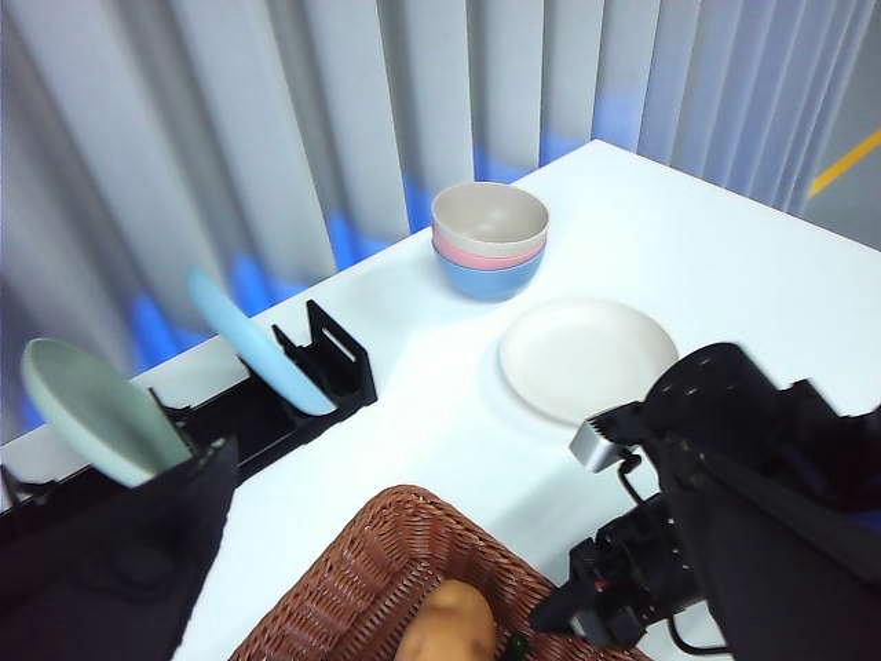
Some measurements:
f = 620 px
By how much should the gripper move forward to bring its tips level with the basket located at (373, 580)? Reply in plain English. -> Ignoring sideways offset, the basket located at (373, 580) is ahead of the fingertips along the tool axis by 29 centimetres.
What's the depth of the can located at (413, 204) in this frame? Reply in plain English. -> I don't see any can in this image.
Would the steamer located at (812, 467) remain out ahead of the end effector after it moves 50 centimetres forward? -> I'd need a view that shows the steamer, and this one doesn't.
